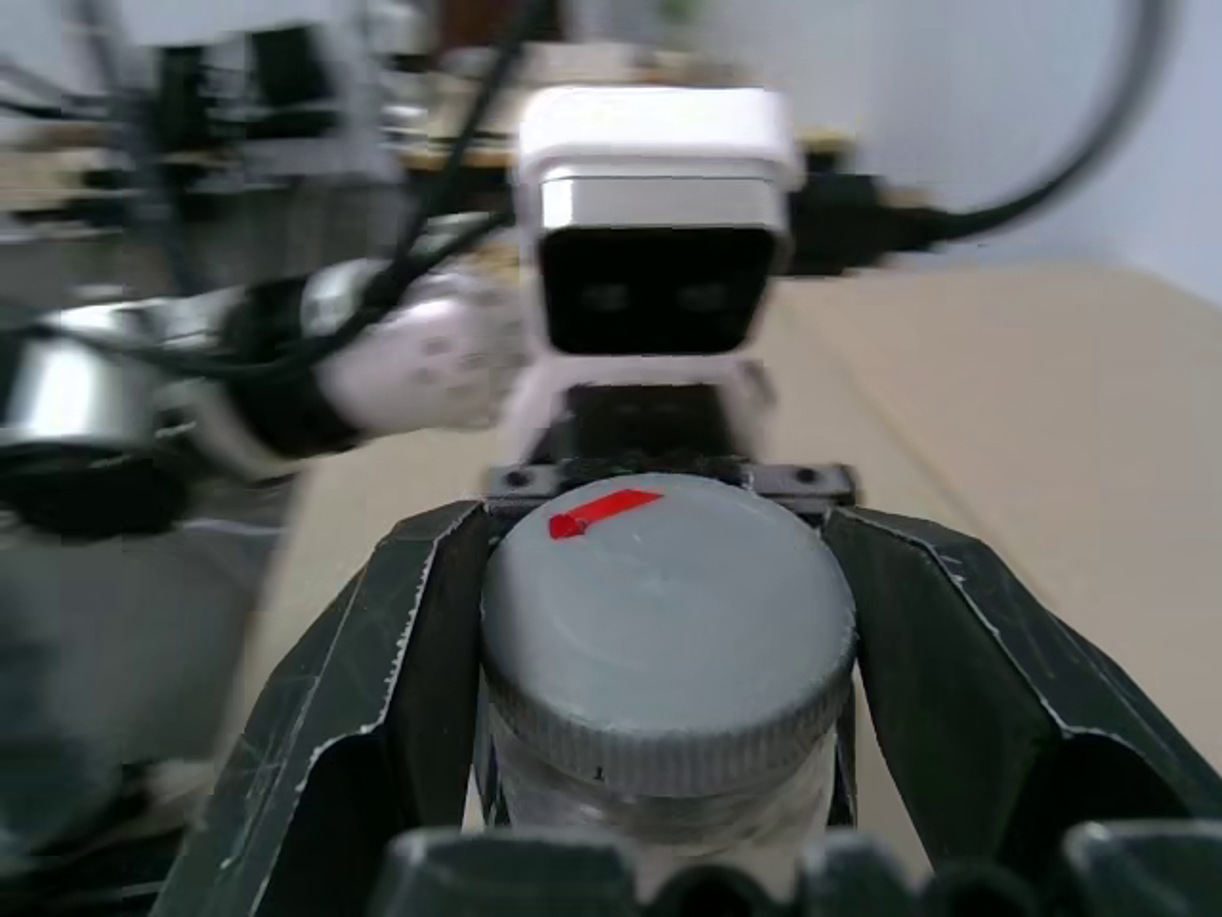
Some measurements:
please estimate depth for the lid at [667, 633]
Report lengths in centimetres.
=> 8.5 cm.
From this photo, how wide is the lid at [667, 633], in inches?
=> 1.6 in.
